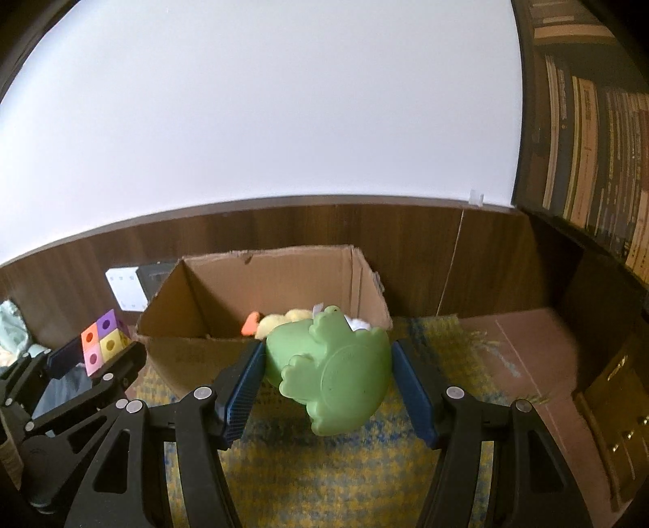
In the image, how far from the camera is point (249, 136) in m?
0.284

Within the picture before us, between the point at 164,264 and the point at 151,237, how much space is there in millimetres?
47

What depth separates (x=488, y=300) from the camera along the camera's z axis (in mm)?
401

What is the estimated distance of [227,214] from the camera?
0.978 feet

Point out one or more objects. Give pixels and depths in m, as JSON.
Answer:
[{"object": "green rubber frog toy", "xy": [331, 372], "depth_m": 0.098}, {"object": "yellow-and-blue woven cloth", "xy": [345, 479], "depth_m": 0.202}, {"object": "orange beak", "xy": [251, 325], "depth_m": 0.327}, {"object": "open brown cardboard box", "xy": [195, 353], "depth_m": 0.185}]

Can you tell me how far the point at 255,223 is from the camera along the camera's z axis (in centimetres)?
30.7

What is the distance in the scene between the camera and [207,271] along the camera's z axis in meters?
0.307

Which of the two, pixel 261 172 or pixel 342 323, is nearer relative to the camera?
pixel 342 323

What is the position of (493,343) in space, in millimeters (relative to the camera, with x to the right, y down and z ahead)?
(290, 113, 359)

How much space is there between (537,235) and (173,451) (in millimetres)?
646

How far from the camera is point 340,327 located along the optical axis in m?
0.103

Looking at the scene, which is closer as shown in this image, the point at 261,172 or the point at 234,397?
the point at 234,397

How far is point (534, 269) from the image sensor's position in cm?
36.7

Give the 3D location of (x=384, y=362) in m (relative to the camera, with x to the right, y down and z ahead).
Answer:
(0.026, 0.039, 0.109)

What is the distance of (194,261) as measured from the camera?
29.7cm

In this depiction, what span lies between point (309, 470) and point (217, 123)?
0.440 m

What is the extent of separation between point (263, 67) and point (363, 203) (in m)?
0.232

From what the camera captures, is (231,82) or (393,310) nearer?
(231,82)
